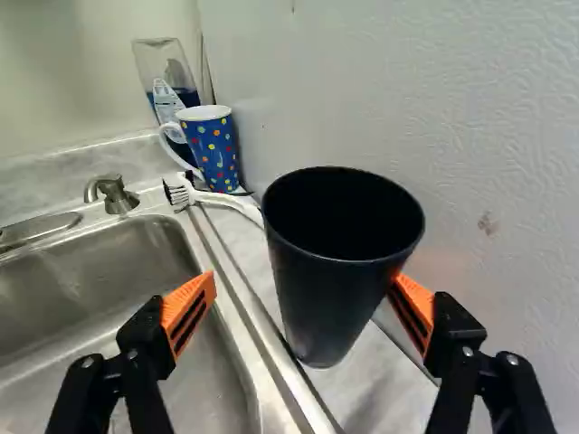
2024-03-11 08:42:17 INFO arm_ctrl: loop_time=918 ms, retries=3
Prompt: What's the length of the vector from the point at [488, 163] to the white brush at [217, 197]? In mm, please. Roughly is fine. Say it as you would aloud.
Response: three hundred fifty-six millimetres

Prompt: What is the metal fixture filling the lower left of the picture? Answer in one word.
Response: Sink

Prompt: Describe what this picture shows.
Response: A gripper with orange-tipped fingers is around a black cup on a counter next to a metal basin, with a spotted mug, a brush and a bottle of blue liquid further back.

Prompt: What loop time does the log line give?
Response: The log line gives a loop time of 918 ms.

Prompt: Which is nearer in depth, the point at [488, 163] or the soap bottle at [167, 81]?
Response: the point at [488, 163]

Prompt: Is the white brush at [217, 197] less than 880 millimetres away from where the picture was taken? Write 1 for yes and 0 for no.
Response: 1

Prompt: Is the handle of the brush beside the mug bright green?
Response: No, the brush's handle is white.

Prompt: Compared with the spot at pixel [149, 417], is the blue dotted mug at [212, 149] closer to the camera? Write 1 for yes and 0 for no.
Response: 0

